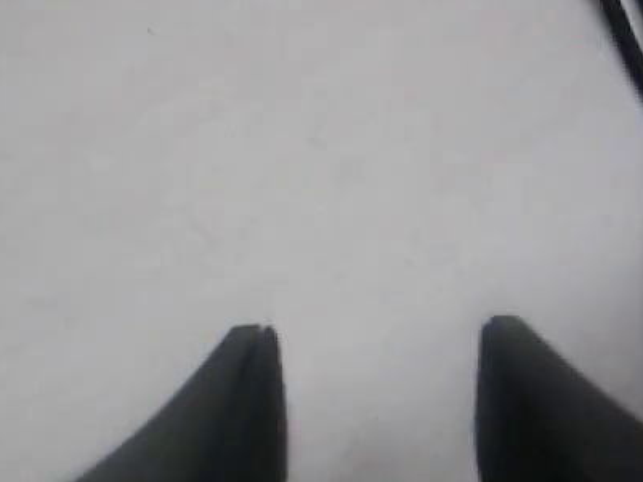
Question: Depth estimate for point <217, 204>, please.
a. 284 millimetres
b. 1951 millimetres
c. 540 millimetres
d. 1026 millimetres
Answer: a

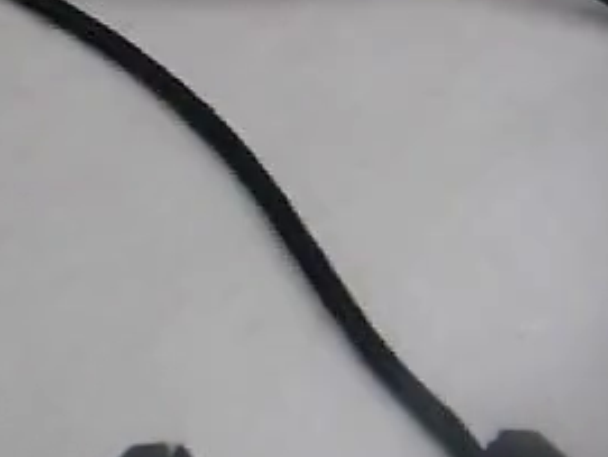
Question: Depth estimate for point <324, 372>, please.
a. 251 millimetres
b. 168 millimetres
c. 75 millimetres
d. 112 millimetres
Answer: a

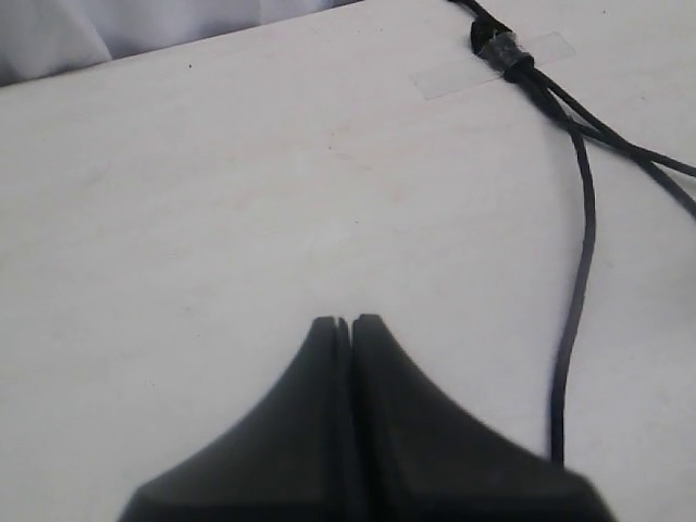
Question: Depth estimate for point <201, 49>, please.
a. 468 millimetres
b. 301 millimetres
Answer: a

